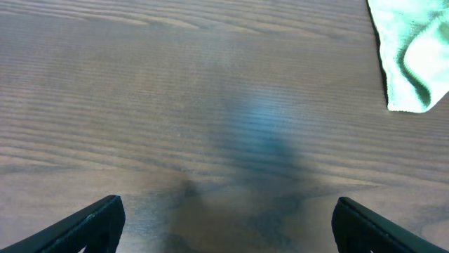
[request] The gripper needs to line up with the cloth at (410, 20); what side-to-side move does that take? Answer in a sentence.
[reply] Laterally, the cloth lies away from the gripper tips by 24.6 cm to the right.
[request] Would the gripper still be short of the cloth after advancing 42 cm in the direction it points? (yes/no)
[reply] no
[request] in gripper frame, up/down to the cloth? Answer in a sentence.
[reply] In the end effector's frame, the cloth's up/down displacement from the approach line is 6.7 cm up.
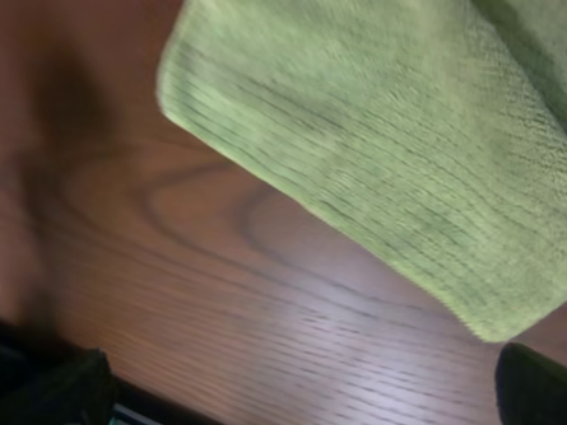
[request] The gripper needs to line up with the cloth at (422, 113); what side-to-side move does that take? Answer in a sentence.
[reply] Laterally, the cloth lies away from the gripper tips by 6.8 cm to the right.
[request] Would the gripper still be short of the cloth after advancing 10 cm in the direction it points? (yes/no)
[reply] yes
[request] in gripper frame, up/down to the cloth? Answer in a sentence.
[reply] In the end effector's frame, the cloth's up/down displacement from the approach line is 3.4 cm up.
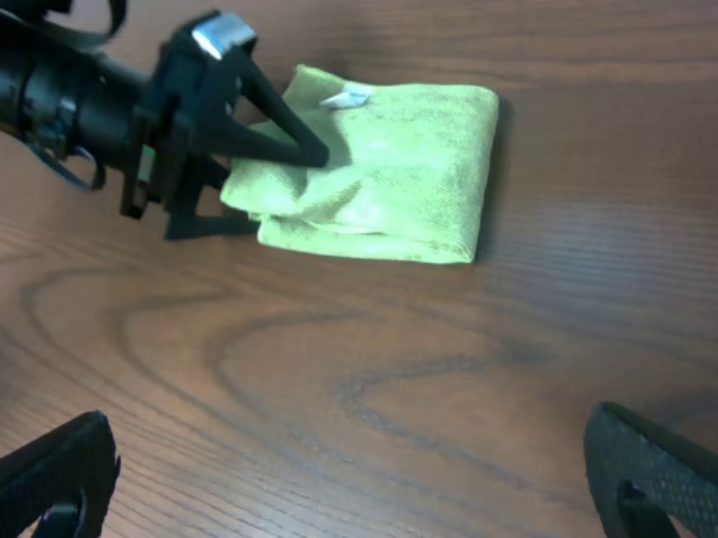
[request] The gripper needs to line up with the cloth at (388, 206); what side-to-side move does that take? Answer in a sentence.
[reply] Laterally, the cloth at (388, 206) lies away from the gripper tips by 2.6 cm to the right.
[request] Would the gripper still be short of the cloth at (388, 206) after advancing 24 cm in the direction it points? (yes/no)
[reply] no
